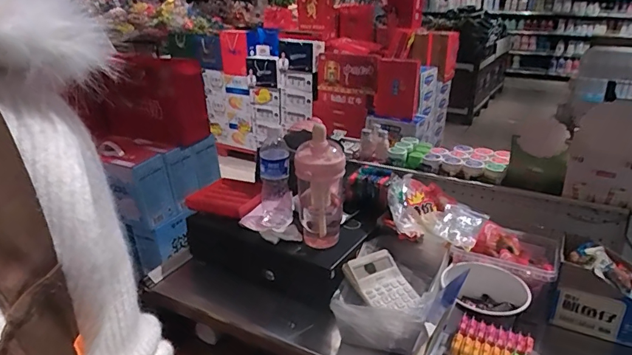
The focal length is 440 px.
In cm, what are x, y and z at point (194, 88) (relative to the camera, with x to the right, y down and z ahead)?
(-38.9, -28.4, 142.0)

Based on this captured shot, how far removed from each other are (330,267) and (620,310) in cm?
53.0

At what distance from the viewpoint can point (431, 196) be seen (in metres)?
1.115

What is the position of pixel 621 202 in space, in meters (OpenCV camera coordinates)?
(0.724, 0.058, 1.054)

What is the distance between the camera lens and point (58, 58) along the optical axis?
20.8cm

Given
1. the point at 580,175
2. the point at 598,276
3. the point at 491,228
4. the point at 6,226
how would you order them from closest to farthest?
the point at 6,226 → the point at 598,276 → the point at 491,228 → the point at 580,175

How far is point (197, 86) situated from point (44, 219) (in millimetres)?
1280

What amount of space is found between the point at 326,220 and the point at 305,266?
105 millimetres

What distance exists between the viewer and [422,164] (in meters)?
1.285

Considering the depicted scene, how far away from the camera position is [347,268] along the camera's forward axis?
2.783 ft

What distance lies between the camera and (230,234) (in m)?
1.005

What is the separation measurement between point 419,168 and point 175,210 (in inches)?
30.82

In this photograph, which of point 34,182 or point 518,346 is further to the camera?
point 518,346

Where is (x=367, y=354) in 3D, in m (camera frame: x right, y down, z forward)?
(0.095, 0.324, 0.817)

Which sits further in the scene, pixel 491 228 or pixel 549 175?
pixel 549 175

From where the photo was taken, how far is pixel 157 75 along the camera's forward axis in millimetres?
1382

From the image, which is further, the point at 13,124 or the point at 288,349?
the point at 288,349

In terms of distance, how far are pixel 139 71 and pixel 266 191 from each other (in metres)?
0.641

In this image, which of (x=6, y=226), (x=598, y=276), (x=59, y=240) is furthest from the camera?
(x=598, y=276)

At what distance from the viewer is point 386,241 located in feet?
3.257

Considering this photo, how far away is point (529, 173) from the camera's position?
1.123 metres

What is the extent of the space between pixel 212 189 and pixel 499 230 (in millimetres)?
703

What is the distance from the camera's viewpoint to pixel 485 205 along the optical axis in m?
1.209
